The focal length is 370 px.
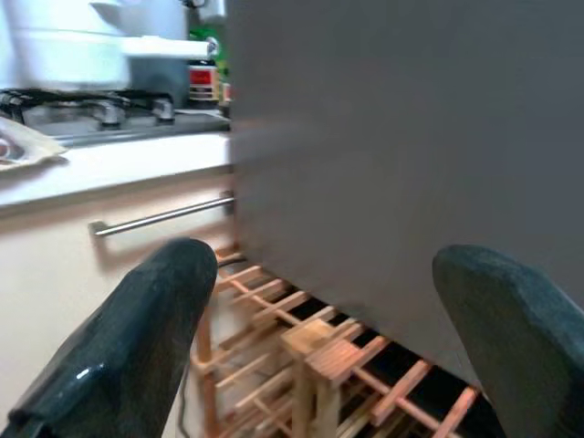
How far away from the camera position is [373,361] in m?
0.407

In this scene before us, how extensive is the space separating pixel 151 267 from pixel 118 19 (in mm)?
750

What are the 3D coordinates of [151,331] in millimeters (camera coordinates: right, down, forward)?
(-24, 19, 64)

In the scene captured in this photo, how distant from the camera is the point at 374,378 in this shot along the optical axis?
36.5cm

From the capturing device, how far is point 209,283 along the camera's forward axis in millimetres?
98

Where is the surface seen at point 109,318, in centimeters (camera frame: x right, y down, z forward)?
(-3.1, 1.6, 6.3)

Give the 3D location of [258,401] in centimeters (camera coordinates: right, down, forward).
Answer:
(-5.0, 26.2, 54.7)

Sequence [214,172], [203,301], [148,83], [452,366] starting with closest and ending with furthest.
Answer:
1. [203,301]
2. [452,366]
3. [214,172]
4. [148,83]

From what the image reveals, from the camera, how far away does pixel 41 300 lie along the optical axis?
0.433 m

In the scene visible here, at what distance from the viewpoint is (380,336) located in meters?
0.415

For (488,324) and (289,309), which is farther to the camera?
(289,309)

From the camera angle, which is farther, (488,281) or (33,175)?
(33,175)

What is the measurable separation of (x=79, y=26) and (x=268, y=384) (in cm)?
65.4

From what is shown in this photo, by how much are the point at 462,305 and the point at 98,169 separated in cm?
42.6

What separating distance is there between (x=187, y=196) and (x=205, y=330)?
215mm

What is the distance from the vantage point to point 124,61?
70.4 cm

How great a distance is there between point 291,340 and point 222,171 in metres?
0.261

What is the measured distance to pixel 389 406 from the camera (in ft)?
1.052

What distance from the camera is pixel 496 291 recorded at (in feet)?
0.247

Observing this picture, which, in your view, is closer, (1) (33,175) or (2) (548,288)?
(2) (548,288)

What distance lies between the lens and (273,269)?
1.739ft

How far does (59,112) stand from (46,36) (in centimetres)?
12.5

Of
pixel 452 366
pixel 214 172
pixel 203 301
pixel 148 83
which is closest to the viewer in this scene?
pixel 203 301
